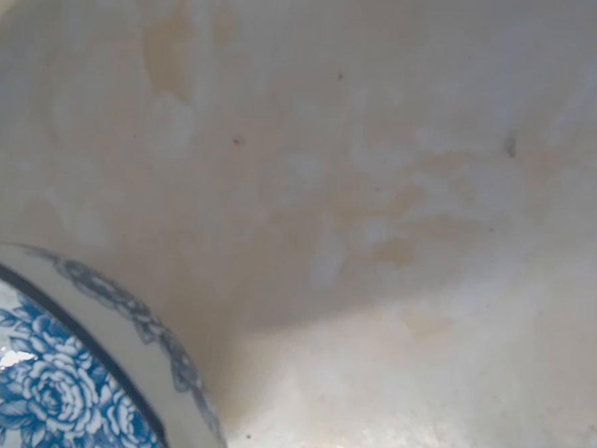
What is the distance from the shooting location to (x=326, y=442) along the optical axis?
0.428ft

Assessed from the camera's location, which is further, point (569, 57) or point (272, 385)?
point (272, 385)

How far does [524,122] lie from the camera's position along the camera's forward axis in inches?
4.23

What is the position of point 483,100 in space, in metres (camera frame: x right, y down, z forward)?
(0.037, -0.024, 0.107)

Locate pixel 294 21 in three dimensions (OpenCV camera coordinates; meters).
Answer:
(-0.002, -0.043, 0.108)

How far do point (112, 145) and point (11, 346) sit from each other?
0.196ft

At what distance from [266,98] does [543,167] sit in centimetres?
6.1

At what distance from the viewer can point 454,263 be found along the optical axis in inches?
4.55

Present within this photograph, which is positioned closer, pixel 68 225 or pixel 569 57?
pixel 569 57

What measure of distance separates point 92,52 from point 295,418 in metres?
0.111

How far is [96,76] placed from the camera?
0.116 meters

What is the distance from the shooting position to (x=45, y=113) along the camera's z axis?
0.395 feet

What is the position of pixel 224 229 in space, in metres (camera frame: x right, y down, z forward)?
(-0.021, 0.002, 0.121)

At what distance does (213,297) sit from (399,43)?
75 mm

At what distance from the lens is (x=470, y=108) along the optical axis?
0.108m

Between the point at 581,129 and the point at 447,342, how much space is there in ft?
0.168

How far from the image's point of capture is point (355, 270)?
0.390ft

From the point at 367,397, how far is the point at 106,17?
4.60 inches

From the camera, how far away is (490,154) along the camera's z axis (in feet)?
0.359

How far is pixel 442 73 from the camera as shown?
10.7 cm
